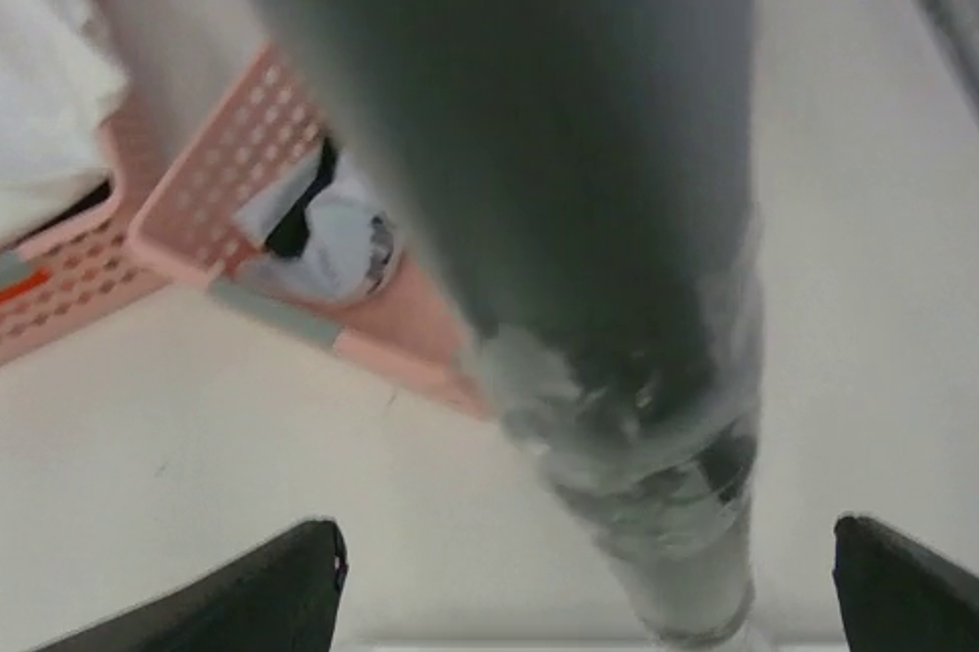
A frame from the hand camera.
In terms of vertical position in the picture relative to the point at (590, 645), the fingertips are further up.
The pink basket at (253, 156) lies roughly 17 in from the fingertips.
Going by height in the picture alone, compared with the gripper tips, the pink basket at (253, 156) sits higher.
